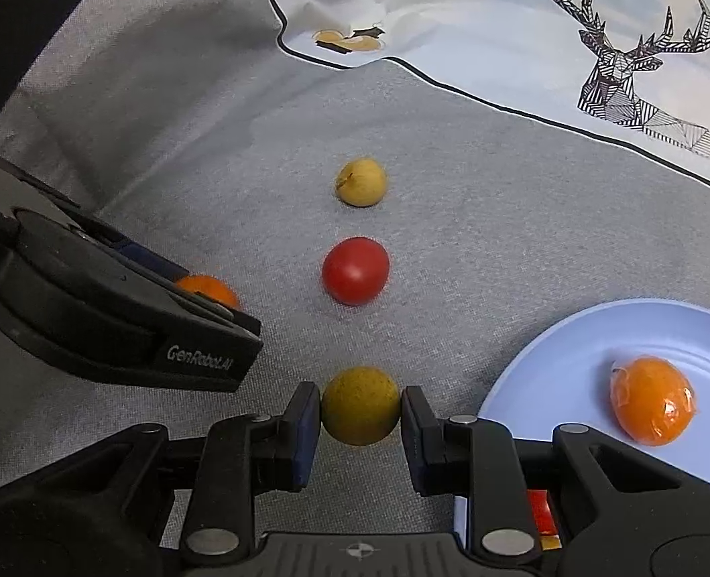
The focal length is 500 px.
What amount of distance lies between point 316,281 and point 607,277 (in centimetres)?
15.6

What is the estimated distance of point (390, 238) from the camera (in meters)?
0.27

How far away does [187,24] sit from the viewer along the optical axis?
0.927ft

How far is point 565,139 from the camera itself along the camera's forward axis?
314 mm

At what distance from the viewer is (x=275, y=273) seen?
0.26 meters

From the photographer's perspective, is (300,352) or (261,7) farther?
(261,7)

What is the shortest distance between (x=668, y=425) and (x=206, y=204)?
0.27m

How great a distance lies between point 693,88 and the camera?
0.34 meters

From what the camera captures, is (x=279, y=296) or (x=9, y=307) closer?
(x=9, y=307)

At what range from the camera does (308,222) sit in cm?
27.8

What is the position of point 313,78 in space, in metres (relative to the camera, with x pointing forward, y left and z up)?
(0.366, 0.033, 0.163)

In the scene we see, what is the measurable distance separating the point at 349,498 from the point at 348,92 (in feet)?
0.89

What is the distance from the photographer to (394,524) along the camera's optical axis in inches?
7.17

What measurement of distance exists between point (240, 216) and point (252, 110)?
0.11 metres

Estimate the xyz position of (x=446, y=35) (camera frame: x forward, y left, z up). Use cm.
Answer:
(38.4, -7.8, 21.5)

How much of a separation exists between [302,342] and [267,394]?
3.0 centimetres

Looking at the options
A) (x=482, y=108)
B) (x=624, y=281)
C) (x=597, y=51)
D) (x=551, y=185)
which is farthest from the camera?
(x=597, y=51)

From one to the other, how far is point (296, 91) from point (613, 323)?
0.893ft

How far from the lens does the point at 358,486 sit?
192mm

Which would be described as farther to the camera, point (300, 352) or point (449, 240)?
point (449, 240)

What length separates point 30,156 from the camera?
0.24 m

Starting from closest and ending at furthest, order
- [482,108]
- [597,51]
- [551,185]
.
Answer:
[551,185] < [482,108] < [597,51]

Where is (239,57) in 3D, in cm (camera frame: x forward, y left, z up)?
(35.7, 9.1, 18.0)
